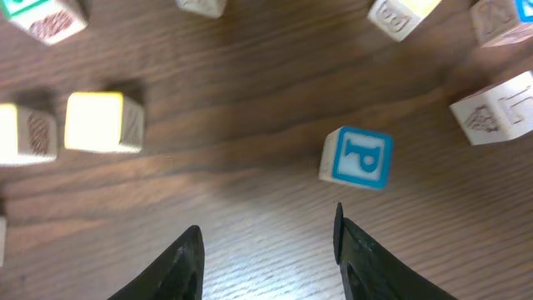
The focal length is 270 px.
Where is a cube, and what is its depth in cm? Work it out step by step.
Location: (104, 123)
Edge pixels: (104, 92), (104, 152)
Span in pixels = 152 - 92 = 60 px
True span ~ 3.3 cm
Distance = focal length * true span / span in pixels = 270 * 3.3 / 60 = 14.8 cm
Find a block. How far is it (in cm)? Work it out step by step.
Location: (358, 149)
Edge pixels: (351, 184), (362, 130)
Span in pixels = sqrt((362 - 351)**2 + (184 - 130)**2) = 55 px
True span ~ 3.0 cm
Distance = focal length * true span / span in pixels = 270 * 3.0 / 55 = 14.7 cm
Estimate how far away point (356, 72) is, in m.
0.18
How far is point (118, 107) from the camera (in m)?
0.15
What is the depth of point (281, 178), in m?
0.17
